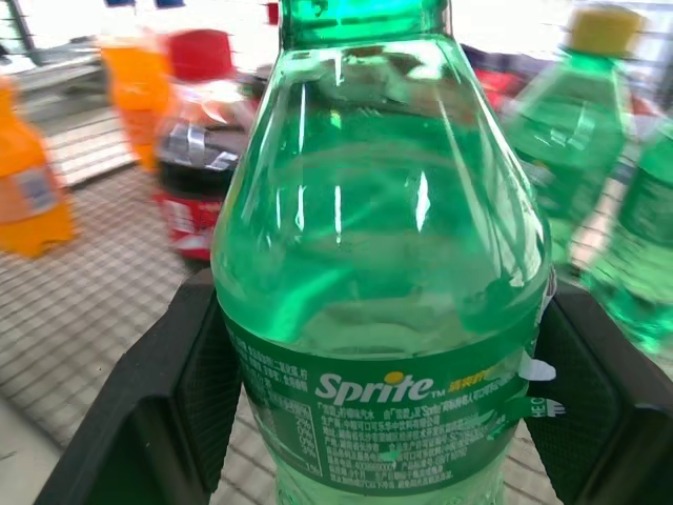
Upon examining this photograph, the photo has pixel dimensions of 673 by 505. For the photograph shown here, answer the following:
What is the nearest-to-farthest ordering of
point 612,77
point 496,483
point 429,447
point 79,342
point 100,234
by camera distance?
point 429,447 → point 496,483 → point 612,77 → point 79,342 → point 100,234

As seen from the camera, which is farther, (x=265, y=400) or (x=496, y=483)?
(x=496, y=483)

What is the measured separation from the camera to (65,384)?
22.5 cm

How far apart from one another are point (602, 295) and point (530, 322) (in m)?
0.20

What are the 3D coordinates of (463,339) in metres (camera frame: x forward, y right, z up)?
(0.056, 0.018, -0.012)

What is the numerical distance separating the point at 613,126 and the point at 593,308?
0.17 metres

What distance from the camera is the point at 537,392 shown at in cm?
7.2

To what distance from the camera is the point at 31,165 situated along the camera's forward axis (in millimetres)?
281

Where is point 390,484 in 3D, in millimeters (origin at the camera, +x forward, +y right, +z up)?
(67, 9, -38)

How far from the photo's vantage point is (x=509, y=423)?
7.0 cm

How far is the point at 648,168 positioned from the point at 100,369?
0.30 meters

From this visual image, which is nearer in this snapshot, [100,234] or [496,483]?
[496,483]

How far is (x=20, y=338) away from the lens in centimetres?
25.2

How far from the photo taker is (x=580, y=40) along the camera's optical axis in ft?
0.60

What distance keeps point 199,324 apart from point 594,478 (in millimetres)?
65

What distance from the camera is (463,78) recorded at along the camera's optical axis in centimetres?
6.7

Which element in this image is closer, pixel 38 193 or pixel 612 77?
pixel 612 77

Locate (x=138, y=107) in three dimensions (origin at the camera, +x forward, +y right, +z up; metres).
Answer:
(0.369, -0.174, 0.128)

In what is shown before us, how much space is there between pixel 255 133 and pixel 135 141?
14.91 inches

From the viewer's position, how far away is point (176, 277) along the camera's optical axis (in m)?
0.30

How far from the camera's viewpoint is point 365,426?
6.0cm

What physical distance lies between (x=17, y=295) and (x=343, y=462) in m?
0.31

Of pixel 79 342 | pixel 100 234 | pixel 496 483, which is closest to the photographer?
pixel 496 483
